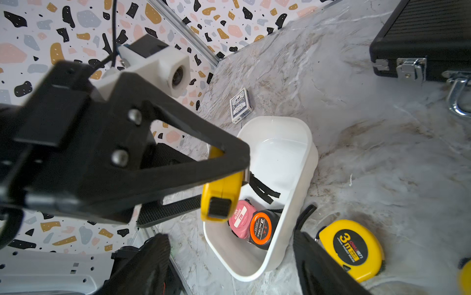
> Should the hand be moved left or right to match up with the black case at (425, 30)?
right
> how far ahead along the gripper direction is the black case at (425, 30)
16.6 cm
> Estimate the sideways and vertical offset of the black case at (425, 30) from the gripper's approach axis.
right: 22.3 cm / up: 11.4 cm
